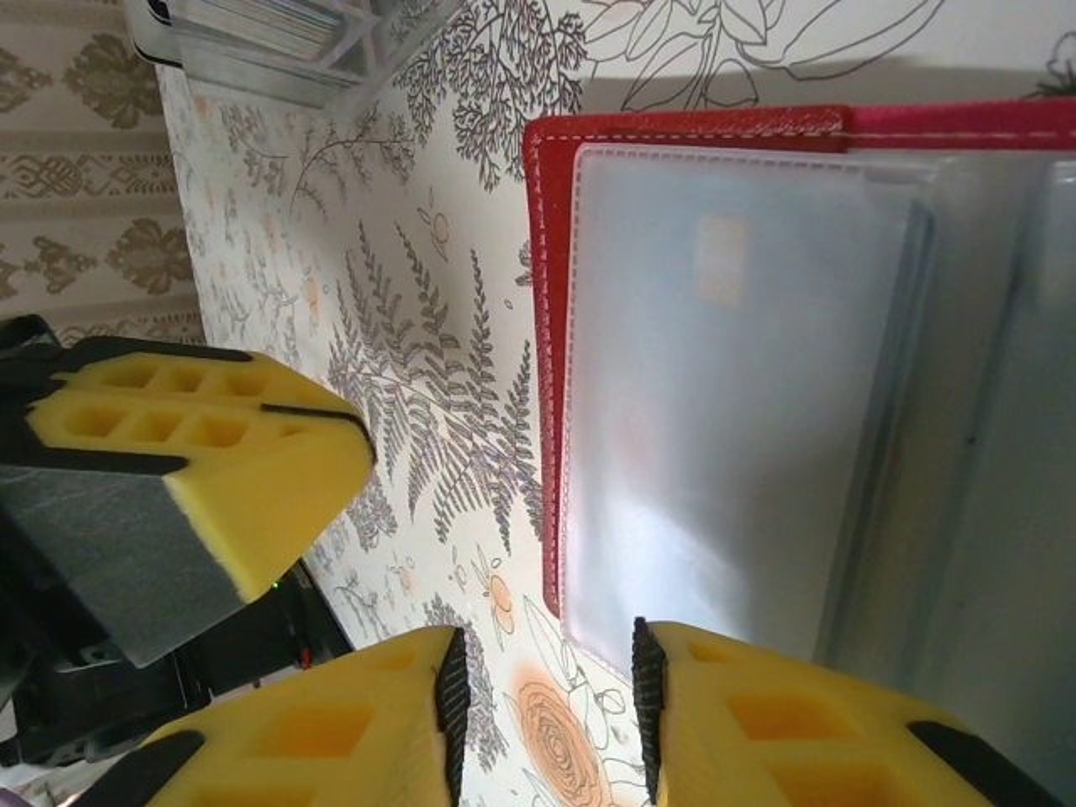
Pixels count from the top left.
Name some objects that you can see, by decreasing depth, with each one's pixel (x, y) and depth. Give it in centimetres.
clear plastic box: [328, 56], 15.2 cm
red card holder: [550, 147], 10.8 cm

